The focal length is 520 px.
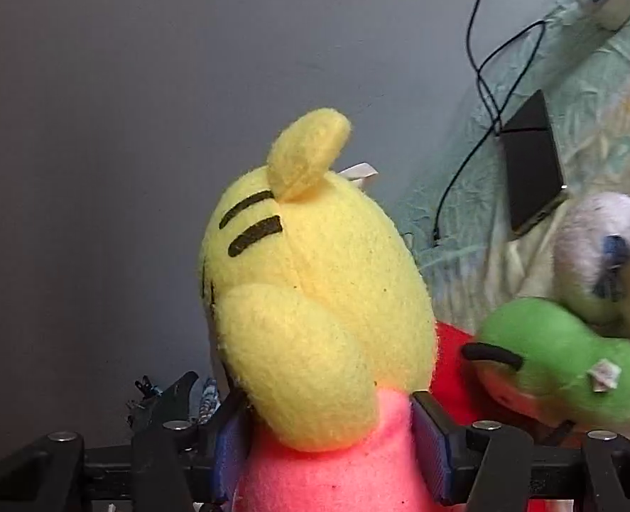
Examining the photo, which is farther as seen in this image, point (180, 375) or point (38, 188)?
point (180, 375)

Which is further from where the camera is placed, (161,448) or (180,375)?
(180,375)

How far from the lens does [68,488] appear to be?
0.067 m

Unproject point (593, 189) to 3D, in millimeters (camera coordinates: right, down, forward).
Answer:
(216, -54, 370)

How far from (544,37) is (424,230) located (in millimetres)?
284

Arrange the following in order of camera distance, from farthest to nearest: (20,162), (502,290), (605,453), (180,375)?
(180,375) → (20,162) → (502,290) → (605,453)

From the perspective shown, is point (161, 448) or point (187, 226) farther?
point (187, 226)

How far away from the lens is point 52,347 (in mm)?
1108

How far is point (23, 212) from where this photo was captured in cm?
86.0

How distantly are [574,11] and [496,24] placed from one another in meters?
0.115

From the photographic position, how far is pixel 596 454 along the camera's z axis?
7.4 cm

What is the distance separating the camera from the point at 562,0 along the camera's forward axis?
523mm

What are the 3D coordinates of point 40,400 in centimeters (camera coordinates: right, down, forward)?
(-75.8, 38.9, 127.4)

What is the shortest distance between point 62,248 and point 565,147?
0.846m

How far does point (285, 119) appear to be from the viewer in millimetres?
712

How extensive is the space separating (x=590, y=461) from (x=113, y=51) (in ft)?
2.440

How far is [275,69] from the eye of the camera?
664 millimetres

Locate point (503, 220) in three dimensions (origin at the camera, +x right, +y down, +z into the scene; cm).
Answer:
(17.9, -3.5, 48.4)

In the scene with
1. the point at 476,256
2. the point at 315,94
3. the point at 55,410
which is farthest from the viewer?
the point at 55,410

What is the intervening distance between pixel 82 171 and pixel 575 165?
0.715 meters

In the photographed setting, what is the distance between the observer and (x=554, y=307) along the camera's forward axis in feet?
0.934

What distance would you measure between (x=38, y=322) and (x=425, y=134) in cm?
89.9

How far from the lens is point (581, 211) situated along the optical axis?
280mm
